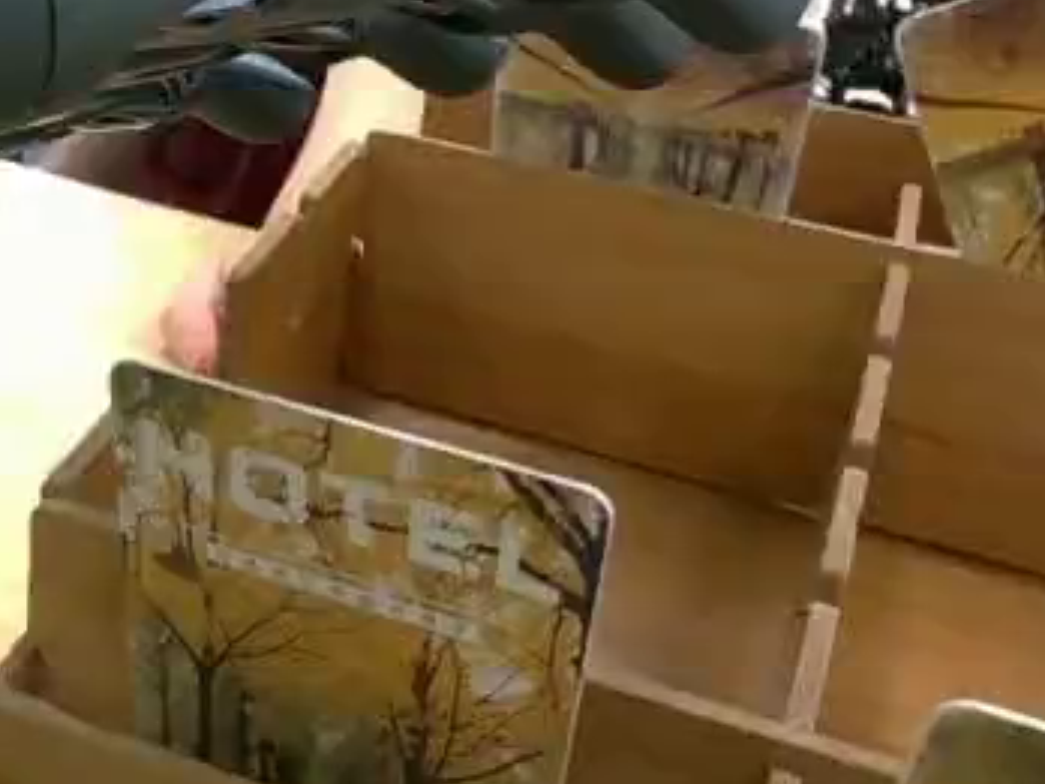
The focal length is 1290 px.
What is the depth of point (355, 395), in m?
0.272
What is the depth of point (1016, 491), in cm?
23.4
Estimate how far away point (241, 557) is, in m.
0.147
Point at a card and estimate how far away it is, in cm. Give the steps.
Pixel: (364, 566)
Edge pixels: (128, 563), (577, 687)
Apparent size = √((577 − 128)² + (687 − 563)²) = 466 px
Real size ≈ 5.5 cm
Depth = focal length × real size / apparent size = 1290 × 5.5 / 466 = 15.2 cm
